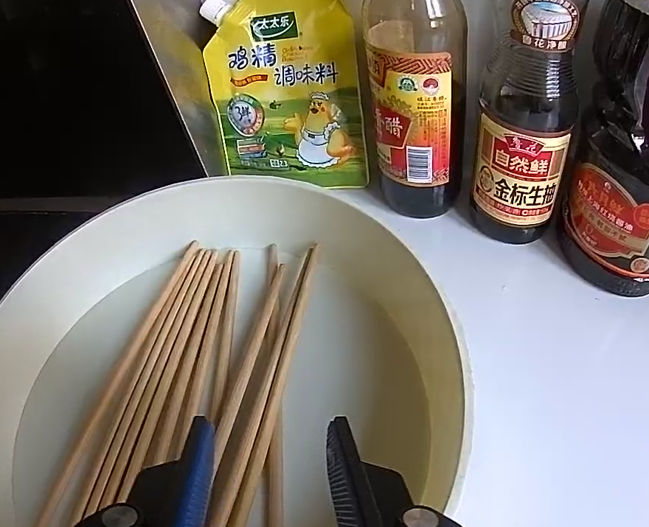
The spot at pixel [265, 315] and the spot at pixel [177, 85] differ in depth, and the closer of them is the spot at pixel [265, 315].
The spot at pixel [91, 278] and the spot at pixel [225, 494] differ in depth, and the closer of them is the spot at pixel [225, 494].
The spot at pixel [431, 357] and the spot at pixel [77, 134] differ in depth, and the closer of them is the spot at pixel [431, 357].
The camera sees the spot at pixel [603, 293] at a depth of 281 mm.
